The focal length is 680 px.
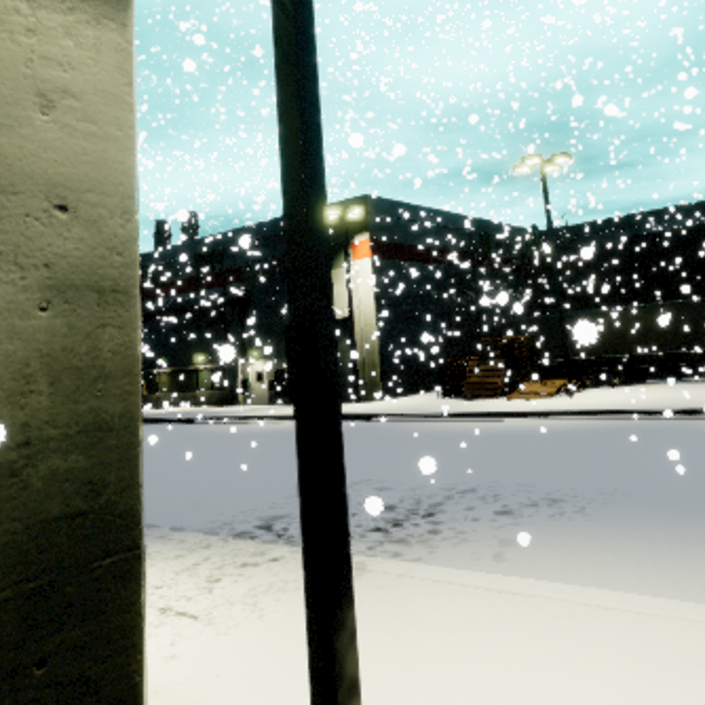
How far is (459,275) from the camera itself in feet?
141

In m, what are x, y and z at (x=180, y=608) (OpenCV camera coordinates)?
(-1.72, 2.50, 7.59)

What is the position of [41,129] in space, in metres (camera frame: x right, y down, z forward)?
(-1.52, -1.10, 3.23)

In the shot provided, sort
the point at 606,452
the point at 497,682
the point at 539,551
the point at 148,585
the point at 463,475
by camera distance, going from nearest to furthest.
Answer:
1. the point at 497,682
2. the point at 148,585
3. the point at 539,551
4. the point at 463,475
5. the point at 606,452

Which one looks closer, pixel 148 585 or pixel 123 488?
pixel 123 488

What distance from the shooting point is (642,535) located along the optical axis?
938 cm

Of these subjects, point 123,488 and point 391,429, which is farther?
point 391,429

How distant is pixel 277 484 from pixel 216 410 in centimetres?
2439

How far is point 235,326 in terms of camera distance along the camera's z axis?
141ft

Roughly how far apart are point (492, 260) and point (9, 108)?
45237 mm

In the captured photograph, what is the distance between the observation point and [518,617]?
6423mm

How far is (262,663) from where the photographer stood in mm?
6062

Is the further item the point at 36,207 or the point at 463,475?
the point at 463,475

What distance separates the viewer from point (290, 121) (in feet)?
11.6

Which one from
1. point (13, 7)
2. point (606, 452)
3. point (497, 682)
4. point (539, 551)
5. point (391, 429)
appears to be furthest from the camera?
point (391, 429)

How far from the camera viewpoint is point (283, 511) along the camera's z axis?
13011 mm

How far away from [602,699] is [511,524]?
572cm

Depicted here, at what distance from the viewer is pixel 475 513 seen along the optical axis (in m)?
11.4

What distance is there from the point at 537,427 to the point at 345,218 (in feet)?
56.7

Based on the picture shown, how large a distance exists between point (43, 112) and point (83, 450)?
1641mm

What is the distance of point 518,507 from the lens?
11.5 meters

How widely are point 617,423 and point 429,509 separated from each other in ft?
35.9

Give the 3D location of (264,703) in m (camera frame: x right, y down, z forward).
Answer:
(-0.60, 2.41, 5.39)
